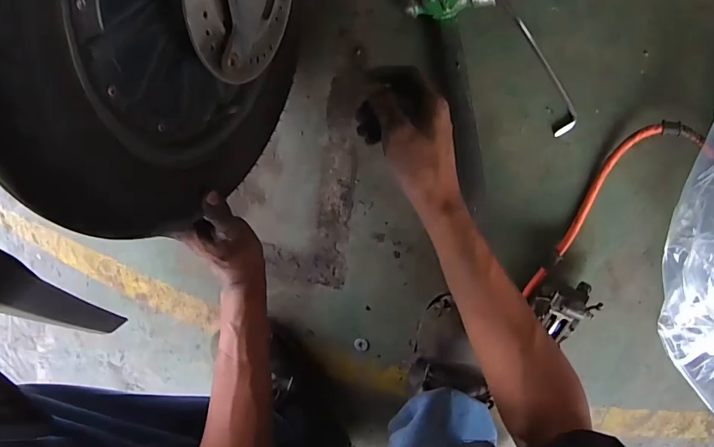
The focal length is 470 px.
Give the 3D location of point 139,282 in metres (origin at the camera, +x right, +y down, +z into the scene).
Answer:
(-0.347, 0.106, 0.690)

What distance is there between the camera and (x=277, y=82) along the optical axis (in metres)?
0.485

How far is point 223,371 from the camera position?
437 mm

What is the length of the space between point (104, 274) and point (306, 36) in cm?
52.0

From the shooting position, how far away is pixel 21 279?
18.2 centimetres

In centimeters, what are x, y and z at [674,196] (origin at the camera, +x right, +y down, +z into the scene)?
(40.3, -1.5, 48.7)

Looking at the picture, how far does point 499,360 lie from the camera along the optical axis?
389mm

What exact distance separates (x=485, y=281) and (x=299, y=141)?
0.307 metres

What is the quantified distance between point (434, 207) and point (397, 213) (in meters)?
0.173

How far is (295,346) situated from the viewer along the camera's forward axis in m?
0.638

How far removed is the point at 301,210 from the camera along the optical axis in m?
0.594

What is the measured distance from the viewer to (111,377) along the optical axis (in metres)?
0.746

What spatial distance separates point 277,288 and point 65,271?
43.5cm

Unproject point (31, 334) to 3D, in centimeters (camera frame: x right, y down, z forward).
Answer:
(-69.1, 27.5, 81.3)

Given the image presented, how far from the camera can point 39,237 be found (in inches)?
29.11

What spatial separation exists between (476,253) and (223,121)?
0.859ft

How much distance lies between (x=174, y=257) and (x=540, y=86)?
22.09 inches

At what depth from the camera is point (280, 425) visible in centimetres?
54.9
